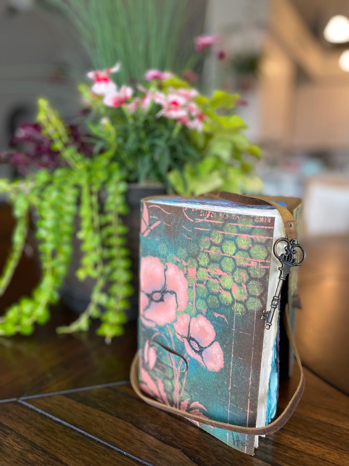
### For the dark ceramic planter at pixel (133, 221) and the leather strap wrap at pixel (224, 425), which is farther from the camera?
the dark ceramic planter

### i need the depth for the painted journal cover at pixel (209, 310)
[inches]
11.6 in

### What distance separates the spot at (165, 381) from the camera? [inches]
13.0 in

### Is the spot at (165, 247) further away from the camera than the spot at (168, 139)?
nope

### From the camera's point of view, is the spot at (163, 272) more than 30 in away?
nope

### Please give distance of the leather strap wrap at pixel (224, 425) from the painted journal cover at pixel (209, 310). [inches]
3.1 in

